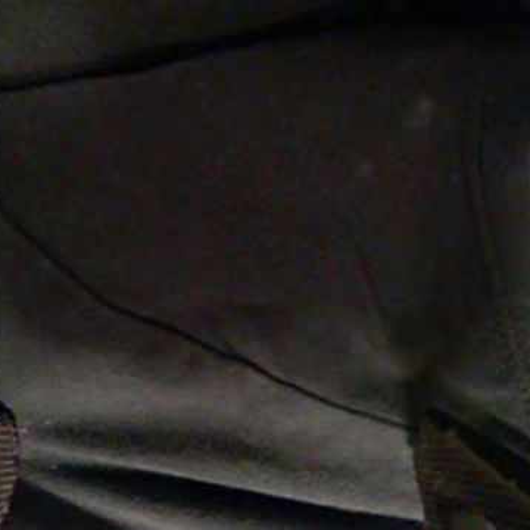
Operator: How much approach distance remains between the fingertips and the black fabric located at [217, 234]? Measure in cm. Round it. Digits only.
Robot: 1
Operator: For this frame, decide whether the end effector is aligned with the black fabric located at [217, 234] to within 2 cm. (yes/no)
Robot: No
